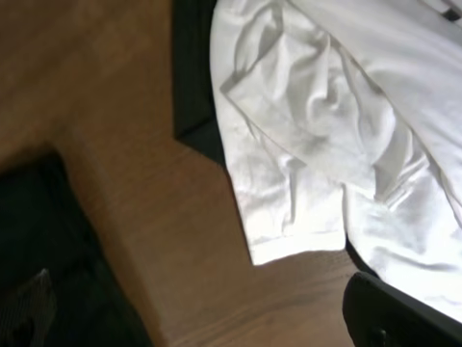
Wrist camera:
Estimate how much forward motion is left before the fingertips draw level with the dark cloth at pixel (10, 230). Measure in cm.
18.2
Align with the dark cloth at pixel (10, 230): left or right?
left
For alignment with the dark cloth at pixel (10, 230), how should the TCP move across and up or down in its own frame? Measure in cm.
18.7 to the left, then 10.9 down
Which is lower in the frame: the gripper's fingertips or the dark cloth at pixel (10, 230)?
the gripper's fingertips
